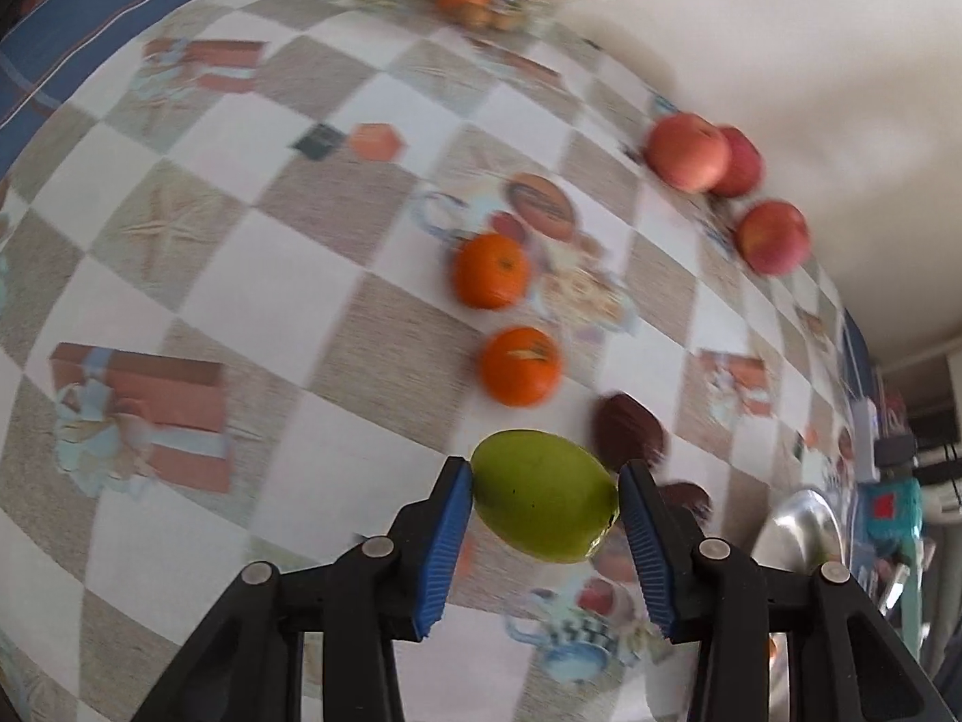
Consider two claims. First: the green fruit @ (542, 494) is farther from the lens than the orange @ (520, 361). Second: the orange @ (520, 361) is farther from the lens than the green fruit @ (542, 494). Which one is wrong, the first claim or the second claim?
the first claim
Discarding the one that sits higher in the picture, which of the orange @ (520, 361) or the green fruit @ (542, 494) is kept?
the green fruit
In a horizontally flipped, selfie-style version of this photo, is the steel bowl @ (801, 534) on the left or right?
left
